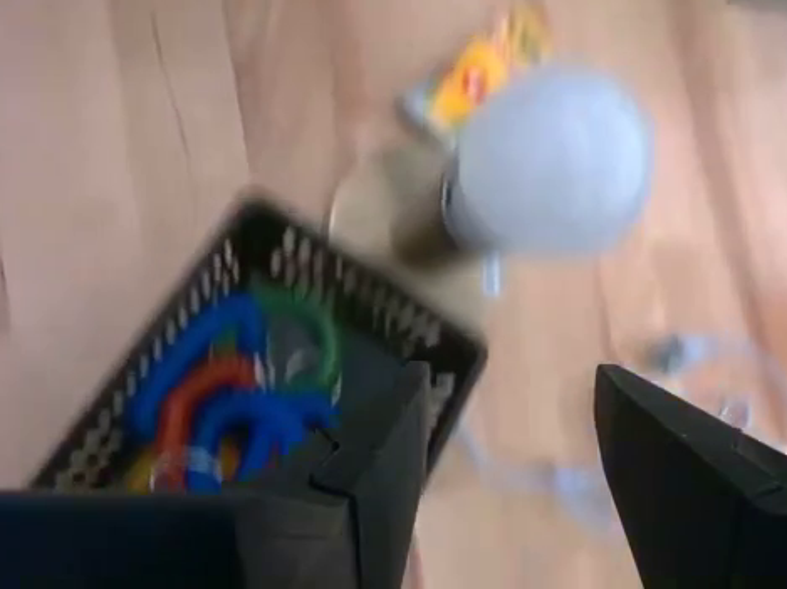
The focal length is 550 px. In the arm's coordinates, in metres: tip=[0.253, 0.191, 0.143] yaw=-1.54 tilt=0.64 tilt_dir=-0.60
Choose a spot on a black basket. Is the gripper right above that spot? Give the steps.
Black basket: pixel (265, 245)
Where the gripper would land: (358, 373)
Gap right in the image: about -0.045 m
Gap up in the image: about 0.049 m
Image right, in the arm's axes = (cos(yaw), sin(yaw)) = (cos(-1.54), sin(-1.54)) = (0.031, -1.000)
Image up, in the arm's axes = (-sin(yaw), cos(yaw)) = (1.000, 0.031)
Move = gap right * image right + gap up * image up = -0.045 * (0.031, -1.000) + 0.049 * (1.000, 0.031) = (0.048, 0.047) m
New position = tip + move = (0.253, 0.191) + (0.048, 0.047) = (0.301, 0.238) m
Distance to move = sqrt(0.048^2 + 0.047^2) = 0.067 m
Lined up (within 0.02 m)? 0.067 >= 0.02, so no
